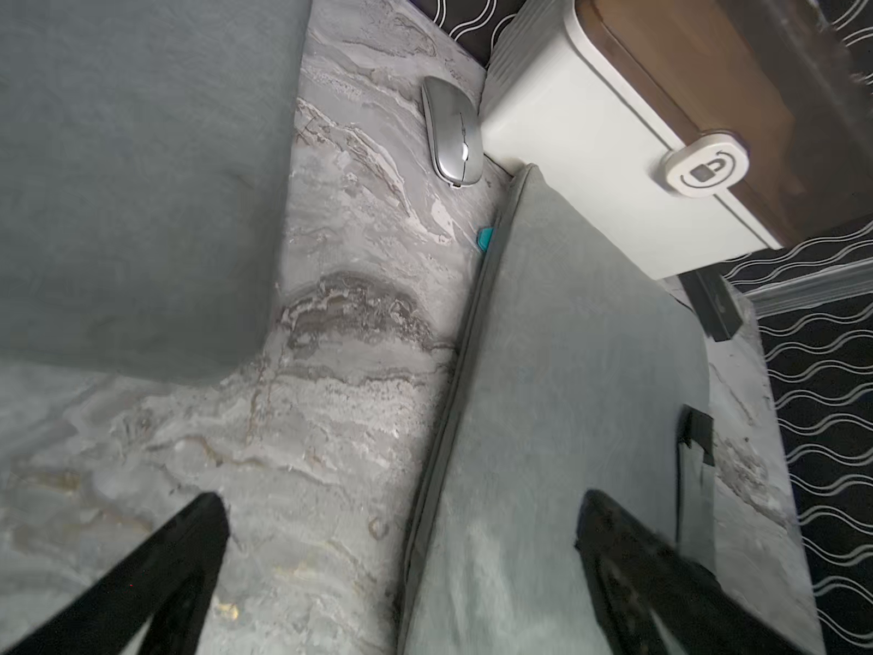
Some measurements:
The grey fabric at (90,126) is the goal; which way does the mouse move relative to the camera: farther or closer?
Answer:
Closer
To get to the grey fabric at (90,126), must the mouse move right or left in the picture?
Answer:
Left
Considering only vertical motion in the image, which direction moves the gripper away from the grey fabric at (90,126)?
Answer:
Down
